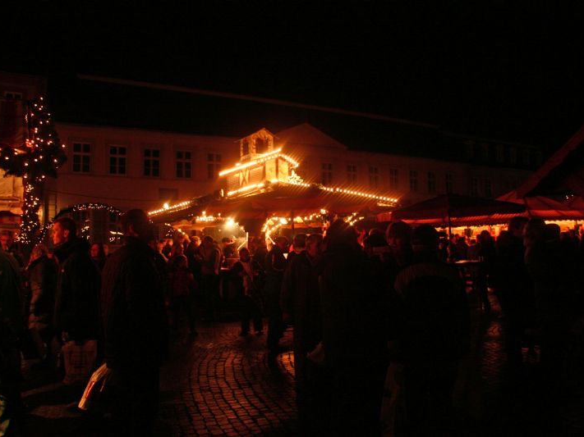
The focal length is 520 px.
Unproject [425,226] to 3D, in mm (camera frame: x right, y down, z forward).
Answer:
(990, 61, 3831)

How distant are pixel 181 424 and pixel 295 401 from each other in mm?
1333

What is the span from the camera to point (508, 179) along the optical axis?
44483 mm

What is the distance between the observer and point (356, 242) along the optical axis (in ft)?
13.0

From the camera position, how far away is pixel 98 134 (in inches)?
1124

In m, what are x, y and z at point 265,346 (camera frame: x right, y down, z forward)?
(-0.47, 2.28, 9.16)

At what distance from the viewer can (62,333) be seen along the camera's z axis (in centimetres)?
539

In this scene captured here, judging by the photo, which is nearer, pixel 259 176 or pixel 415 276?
pixel 415 276

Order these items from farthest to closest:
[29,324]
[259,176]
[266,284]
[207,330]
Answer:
[259,176] → [207,330] → [266,284] → [29,324]

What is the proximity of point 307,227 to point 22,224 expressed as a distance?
7.30 metres

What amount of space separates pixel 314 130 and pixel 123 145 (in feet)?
39.5

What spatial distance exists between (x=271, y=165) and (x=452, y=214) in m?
5.54

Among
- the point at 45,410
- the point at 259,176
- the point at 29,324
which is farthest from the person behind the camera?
the point at 259,176

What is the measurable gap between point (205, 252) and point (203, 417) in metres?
7.74

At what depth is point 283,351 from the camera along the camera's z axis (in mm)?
8641

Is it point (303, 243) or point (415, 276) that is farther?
point (303, 243)

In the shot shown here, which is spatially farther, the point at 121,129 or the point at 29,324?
the point at 121,129

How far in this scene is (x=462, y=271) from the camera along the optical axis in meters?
12.1

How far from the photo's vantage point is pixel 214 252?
12741 mm

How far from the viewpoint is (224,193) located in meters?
16.2

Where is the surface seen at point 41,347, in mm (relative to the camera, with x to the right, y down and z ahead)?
(-2650, 1364, 5447)

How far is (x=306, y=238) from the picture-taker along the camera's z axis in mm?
7590

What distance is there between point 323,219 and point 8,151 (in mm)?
7126
